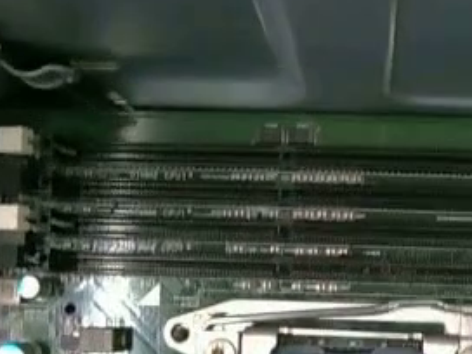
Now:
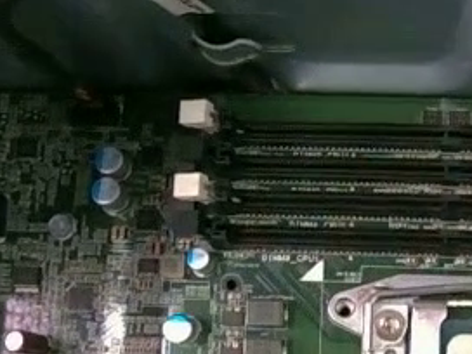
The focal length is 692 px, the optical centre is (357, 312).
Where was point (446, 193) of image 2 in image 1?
[283, 216]
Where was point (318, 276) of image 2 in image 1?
[155, 300]
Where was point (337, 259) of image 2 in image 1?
[174, 283]
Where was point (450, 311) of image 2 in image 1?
[281, 339]
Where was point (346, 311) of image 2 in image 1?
[181, 336]
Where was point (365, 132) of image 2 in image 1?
[200, 152]
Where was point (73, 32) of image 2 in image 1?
out of view
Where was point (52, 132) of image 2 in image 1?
out of view
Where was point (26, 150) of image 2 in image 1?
out of view
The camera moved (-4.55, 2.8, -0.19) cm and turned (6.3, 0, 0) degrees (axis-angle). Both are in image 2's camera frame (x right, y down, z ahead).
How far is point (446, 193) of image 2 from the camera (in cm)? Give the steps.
In image 1: (283, 216)
Lens distortion: small
Without the rotation = (283, 216) rotated by (-6.3, 0, 0) degrees = (284, 293)
Shift in x = 284 - 446 = -162 px
Pixels from centre = 284 - 357 = -73 px
Depth = (focal length * move right - pixels from centre * move ahead) / shift = (692 * (-4.55) - (-73) * (-0.19)) / (-162) = (-3148.6 - 13.87) / (-162) = -3162.47 / (-162) = 19.5 cm
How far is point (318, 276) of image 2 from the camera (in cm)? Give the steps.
In image 1: (155, 300)
Lens distortion: small
Without the rotation = (155, 300) rotated by (-6.3, 0, 0) degrees = (154, 376)
Shift in x = 154 - 318 = -164 px
Pixels from centre = 154 - 357 = -203 px
Depth = (focal length * move right - pixels from centre * move ahead) / shift = (692 * (-4.55) - (-203) * (-0.19)) / (-164) = (-3148.6 - 38.57) / (-164) = -3187.17 / (-164) = 19.4 cm
